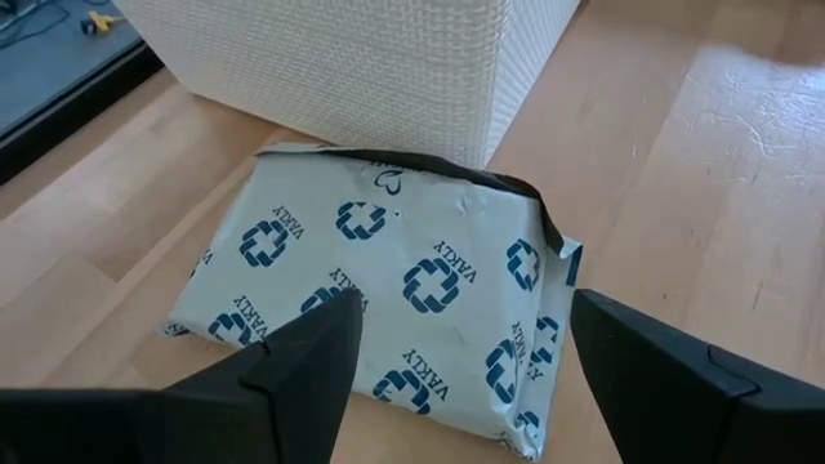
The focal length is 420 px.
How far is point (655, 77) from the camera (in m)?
0.306
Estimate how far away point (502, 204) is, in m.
0.200
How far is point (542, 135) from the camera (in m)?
0.284
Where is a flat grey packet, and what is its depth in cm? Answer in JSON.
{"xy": [386, 303], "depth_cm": 18.2}
